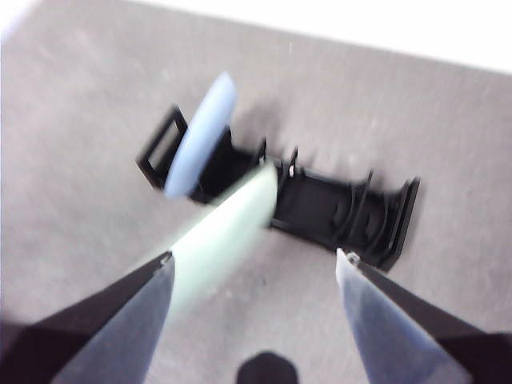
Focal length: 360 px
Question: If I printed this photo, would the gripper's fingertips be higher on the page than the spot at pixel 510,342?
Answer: yes

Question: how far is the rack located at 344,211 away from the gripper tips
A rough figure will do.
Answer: 44 cm

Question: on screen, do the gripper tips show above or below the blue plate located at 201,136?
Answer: below

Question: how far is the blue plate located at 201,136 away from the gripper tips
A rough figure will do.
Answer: 34 cm

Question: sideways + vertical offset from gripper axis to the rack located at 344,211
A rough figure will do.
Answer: right: 13 cm, then down: 16 cm

